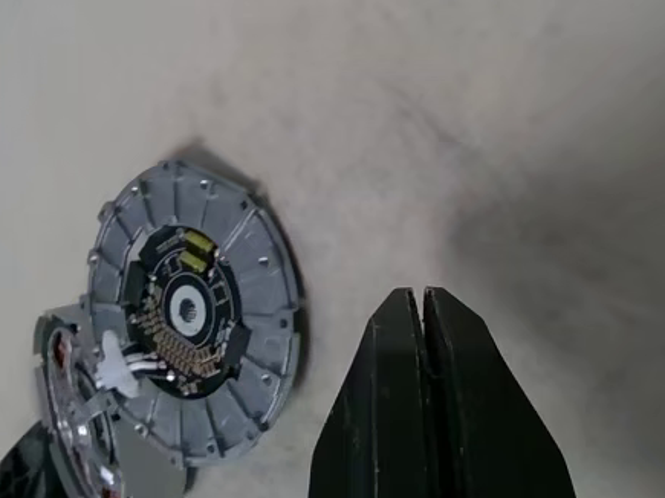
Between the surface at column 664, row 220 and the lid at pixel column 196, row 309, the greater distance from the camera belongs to the lid at pixel column 196, row 309.
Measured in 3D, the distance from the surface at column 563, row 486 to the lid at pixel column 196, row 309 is 127 mm.
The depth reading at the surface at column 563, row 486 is 65 mm.
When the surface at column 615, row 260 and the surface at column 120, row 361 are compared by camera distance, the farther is the surface at column 120, row 361.
